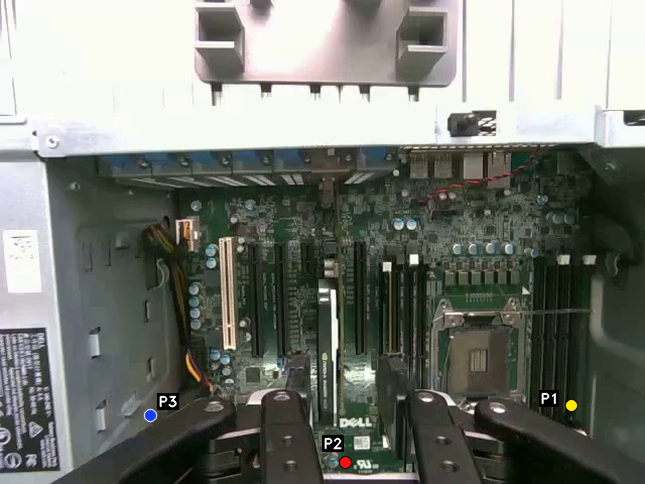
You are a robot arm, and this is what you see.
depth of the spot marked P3 25.3 centimeters
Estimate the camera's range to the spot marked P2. 32.6 centimeters
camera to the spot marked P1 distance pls 32.3 centimeters
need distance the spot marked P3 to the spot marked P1 32.5 centimeters
